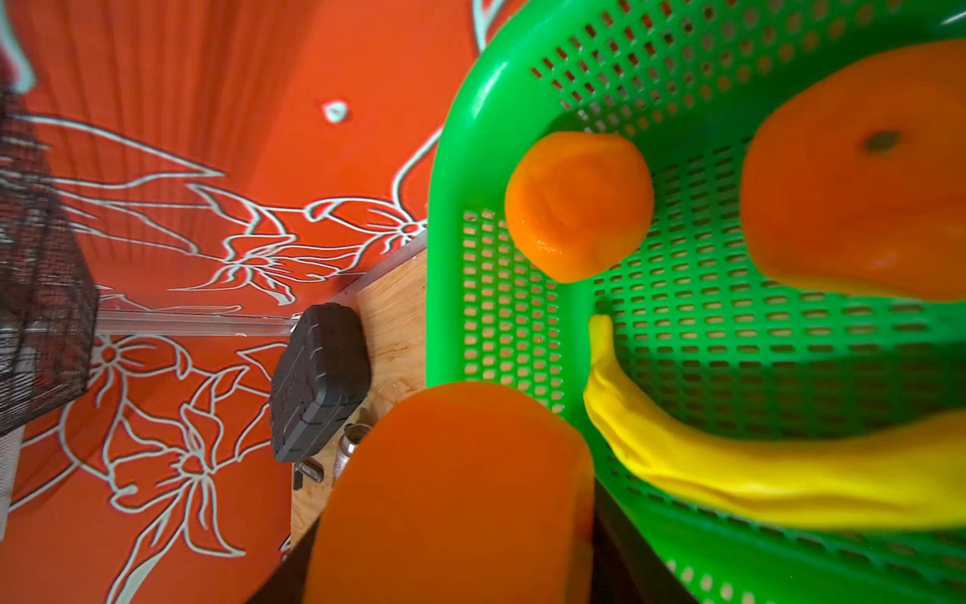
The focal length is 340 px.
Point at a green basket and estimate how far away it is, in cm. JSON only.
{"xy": [759, 359], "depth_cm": 15.1}
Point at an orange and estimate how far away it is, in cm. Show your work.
Position in the image: (578, 190)
Opposite edges: (505, 207), (652, 207)
Apparent span = 652 - 505 = 147 px
Real span ~ 7.1 cm
Distance = focal length * real span / apparent span = 340 * 7.1 / 147 = 16.4 cm
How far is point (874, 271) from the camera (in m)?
0.099
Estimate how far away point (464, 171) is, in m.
0.190
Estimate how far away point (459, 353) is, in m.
0.181
